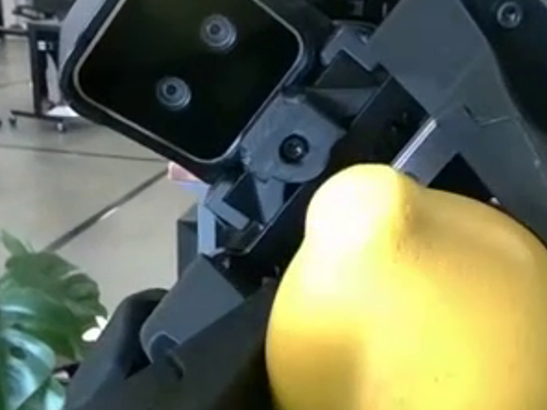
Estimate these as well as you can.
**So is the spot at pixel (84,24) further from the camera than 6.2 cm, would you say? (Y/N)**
Y

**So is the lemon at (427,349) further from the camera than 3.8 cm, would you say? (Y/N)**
Y

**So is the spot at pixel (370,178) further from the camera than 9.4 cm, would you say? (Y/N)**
N

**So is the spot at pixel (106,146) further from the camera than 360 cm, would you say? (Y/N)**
Y

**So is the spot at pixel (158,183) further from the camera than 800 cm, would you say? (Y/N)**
N

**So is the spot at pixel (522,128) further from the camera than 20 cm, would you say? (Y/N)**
N

